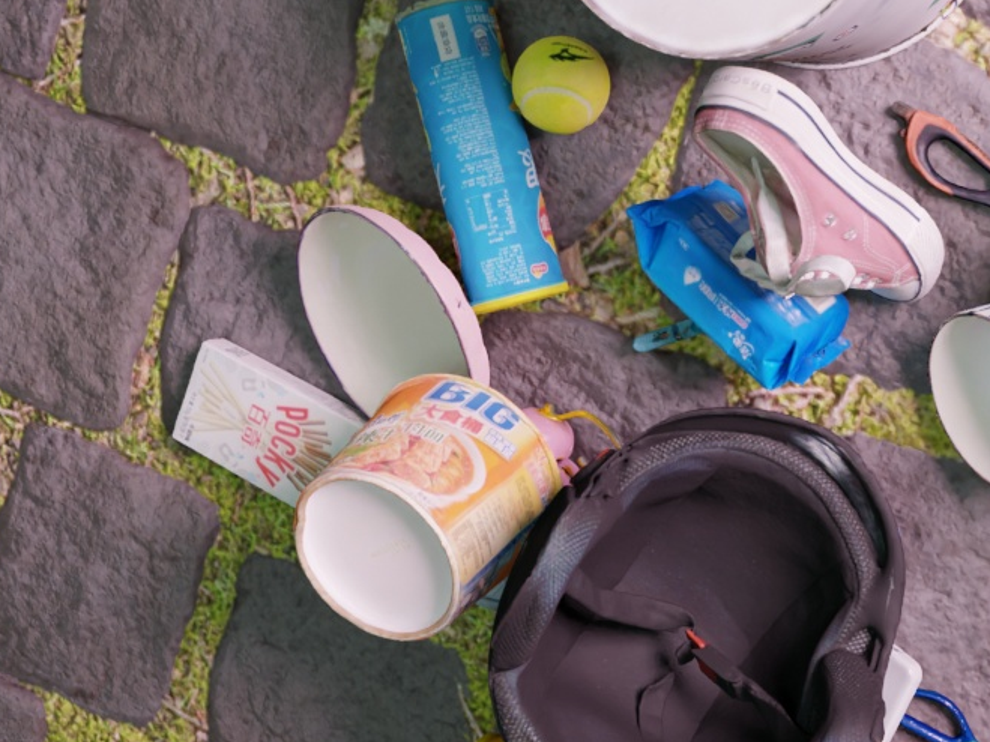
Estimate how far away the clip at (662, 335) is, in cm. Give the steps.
Edges: (632, 348), (697, 326)
Real size ≈ 4.7 cm
Apparent size = sqrt((697 - 632)^2 + (348 - 326)^2) = 69 px
Focal length ≈ 1380 px
Depth = focal length * real size / apparent size = 1380 * 4.7 / 69 = 94.0 cm
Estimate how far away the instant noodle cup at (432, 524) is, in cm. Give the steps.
Edges: (498, 392), (346, 620)
Real size ≈ 17.5 cm
Apparent size = sqrt((498 - 346)^2 + (620 - 392)^2) = 274 px
Depth = focal length * real size / apparent size = 1380 * 17.5 / 274 = 88.1 cm
